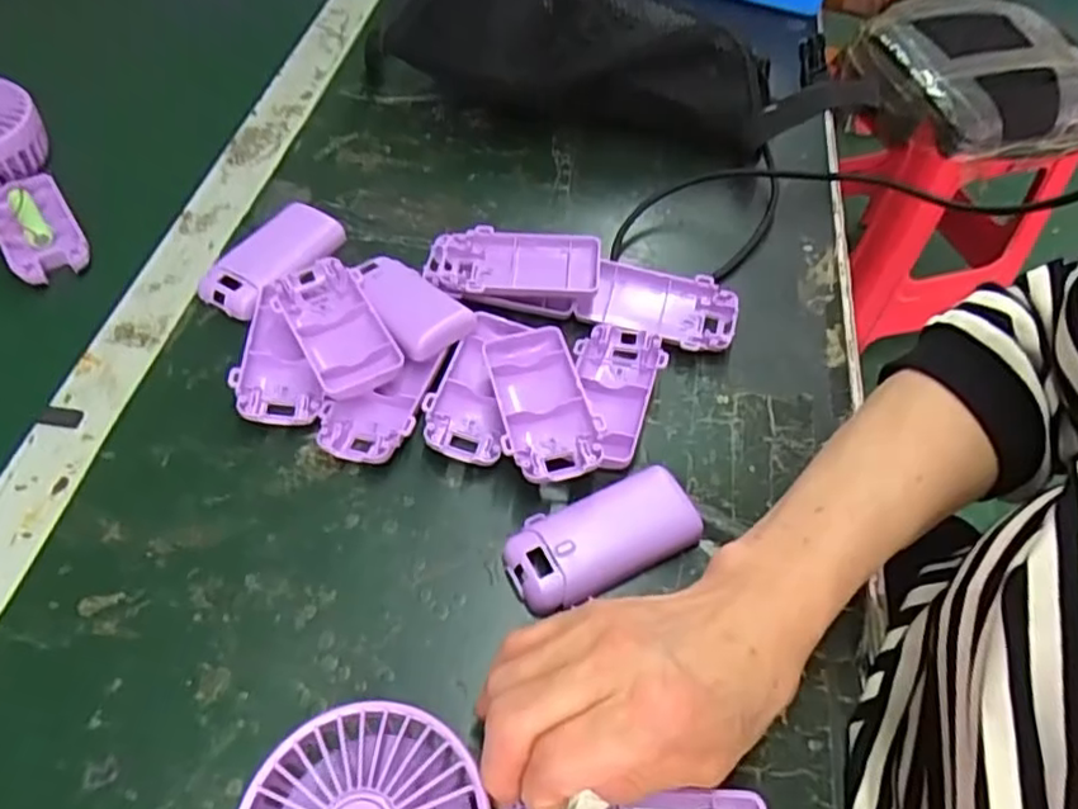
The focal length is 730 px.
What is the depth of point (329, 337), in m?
0.405
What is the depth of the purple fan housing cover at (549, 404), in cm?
38.3
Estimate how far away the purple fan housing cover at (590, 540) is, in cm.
35.5
